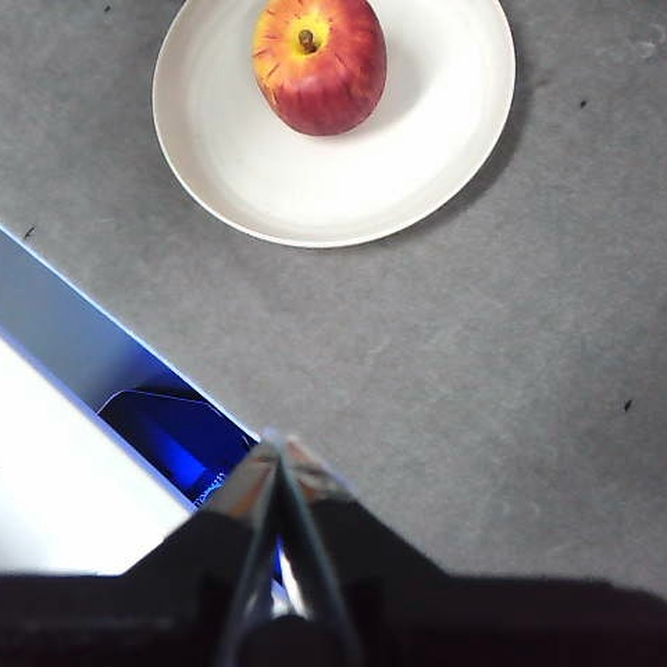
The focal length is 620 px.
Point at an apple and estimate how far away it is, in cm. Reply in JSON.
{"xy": [320, 63], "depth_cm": 30.6}
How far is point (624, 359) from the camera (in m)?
0.312
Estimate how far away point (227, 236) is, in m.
0.365
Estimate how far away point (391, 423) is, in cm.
32.6
